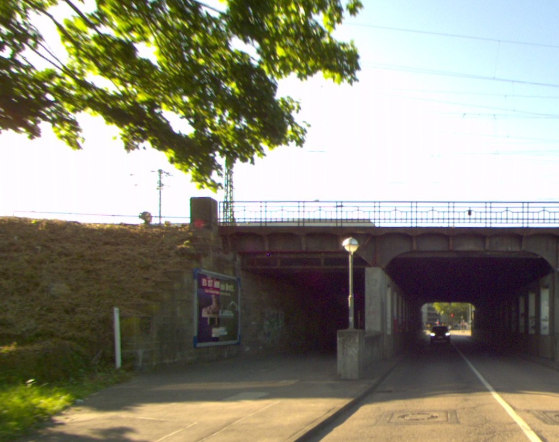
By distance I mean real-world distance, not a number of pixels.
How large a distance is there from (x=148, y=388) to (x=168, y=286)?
4.87 m

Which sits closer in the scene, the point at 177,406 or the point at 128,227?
the point at 177,406

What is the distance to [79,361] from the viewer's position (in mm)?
13609

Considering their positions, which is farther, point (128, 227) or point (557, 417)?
point (128, 227)

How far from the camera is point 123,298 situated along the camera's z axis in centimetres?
1715

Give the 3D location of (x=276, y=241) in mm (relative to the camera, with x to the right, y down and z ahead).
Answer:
(34, 866, 22185)

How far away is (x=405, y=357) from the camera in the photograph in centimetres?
2279

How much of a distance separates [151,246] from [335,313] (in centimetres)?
2130

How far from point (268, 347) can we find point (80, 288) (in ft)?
31.9

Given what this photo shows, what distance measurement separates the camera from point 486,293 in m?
36.4

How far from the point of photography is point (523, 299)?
25929mm

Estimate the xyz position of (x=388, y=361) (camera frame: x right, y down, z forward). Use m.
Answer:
(4.52, 5.89, 19.91)

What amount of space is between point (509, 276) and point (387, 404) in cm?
1823

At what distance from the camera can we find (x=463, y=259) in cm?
1958

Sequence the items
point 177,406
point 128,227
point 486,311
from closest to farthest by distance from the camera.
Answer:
point 177,406 → point 128,227 → point 486,311

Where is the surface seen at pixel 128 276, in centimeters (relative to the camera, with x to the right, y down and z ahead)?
(-465, 199, 1829)

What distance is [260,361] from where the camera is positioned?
67.9ft

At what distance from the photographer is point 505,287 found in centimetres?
3054

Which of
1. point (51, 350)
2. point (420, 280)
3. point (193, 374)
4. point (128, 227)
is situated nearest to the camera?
point (51, 350)

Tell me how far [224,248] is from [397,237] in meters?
7.42

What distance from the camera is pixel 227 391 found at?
12121 mm

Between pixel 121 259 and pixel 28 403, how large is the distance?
9518mm

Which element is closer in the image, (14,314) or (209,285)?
(14,314)
